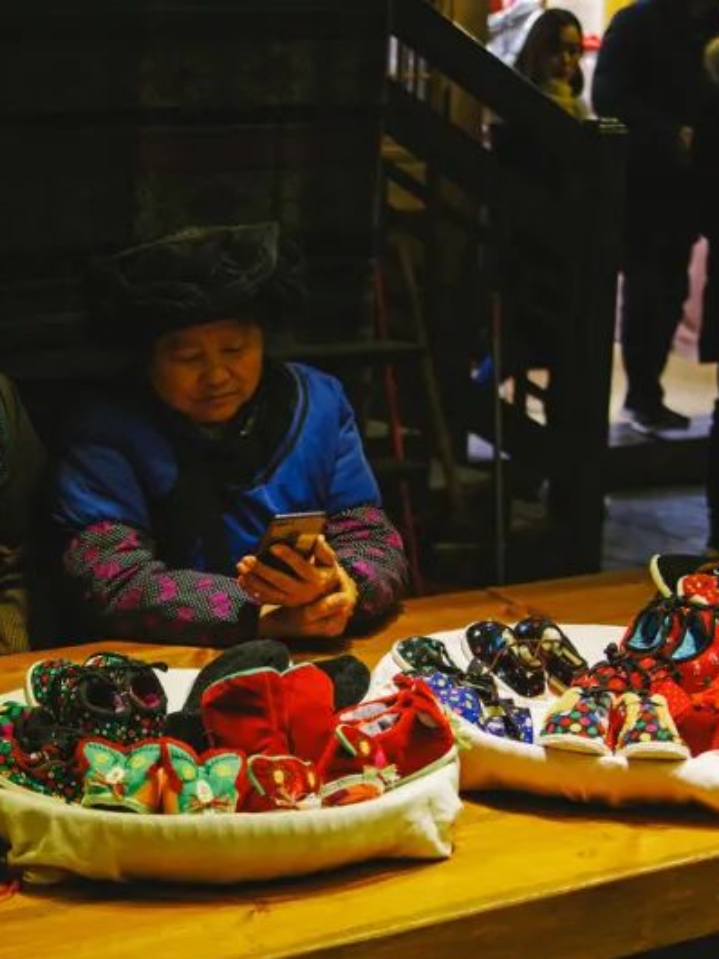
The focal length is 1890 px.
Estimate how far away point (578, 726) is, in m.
2.607
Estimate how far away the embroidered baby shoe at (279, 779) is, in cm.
238.1
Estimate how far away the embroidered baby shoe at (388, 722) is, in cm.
252.5
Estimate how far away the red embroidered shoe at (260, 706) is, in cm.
250.2
